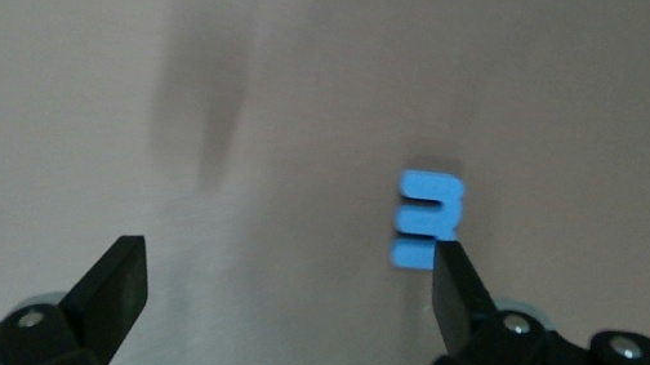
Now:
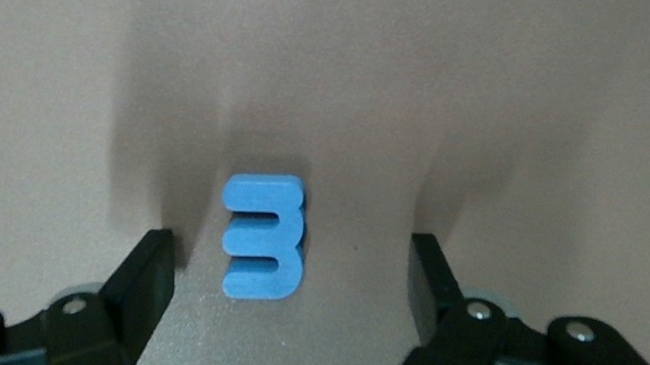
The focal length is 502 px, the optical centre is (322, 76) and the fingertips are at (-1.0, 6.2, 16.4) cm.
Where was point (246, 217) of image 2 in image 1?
[418, 203]
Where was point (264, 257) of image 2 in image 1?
[428, 236]
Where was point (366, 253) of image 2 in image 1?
[500, 238]
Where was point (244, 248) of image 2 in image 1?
[415, 227]
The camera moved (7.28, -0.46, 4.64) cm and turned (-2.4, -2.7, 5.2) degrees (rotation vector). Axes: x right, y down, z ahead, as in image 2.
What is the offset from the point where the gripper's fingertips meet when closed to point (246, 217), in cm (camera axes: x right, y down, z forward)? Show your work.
Same point in image 1: (418, 203)
Lens distortion: small
Without the rotation = (418, 203) rotated by (2.4, 2.7, -5.2) degrees = (452, 172)
Parallax in x = 452 - 246 = 206 px
Pixels from centre = 452 - 322 = 130 px
Depth = (focal length * move right - pixels from centre * move ahead) / parallax = (502 * 7.28 - 130 * 4.64) / 206 = (3654.56 - 603.2) / 206 = 3051.36 / 206 = 14.8 cm
Right of the camera = (x - centre x) * depth / focal length = (246 - 322) * 14.8 / 502 = -2.2 cm
Down from the camera = (y - centre y) * depth / focal length = (217 - 76) * 14.8 / 502 = 4.2 cm
Offset = (right, down, depth) - fingertips = (-2.2, 4.2, 14.8) - (-1.0, 6.2, 16.4) = (-1.2, -2.0, -1.6) cm
Would closing now pinch that exact spot? no
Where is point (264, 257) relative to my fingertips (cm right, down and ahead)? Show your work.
Same point in image 1: (428, 236)
Lens distortion: small
Without the rotation = (428, 236) rotated by (2.4, 2.7, -5.2) degrees = (465, 204)
Parallax in x = 465 - 264 = 201 px
Pixels from centre = 465 - 322 = 143 px
Depth = (focal length * move right - pixels from centre * move ahead) / parallax = (502 * 7.28 - 143 * 4.64) / 201 = (3654.56 - 663.52) / 201 = 2991.04 / 201 = 14.9 cm
Right of the camera = (x - centre x) * depth / focal length = (264 - 322) * 14.9 / 502 = -1.7 cm
Down from the camera = (y - centre y) * depth / focal length = (257 - 76) * 14.9 / 502 = 5.4 cm
Offset = (right, down, depth) - fingertips = (-1.7, 5.4, 14.9) - (-1.0, 6.2, 16.4) = (-0.7, -0.8, -1.5) cm
Would closing now pinch that exact spot? yes
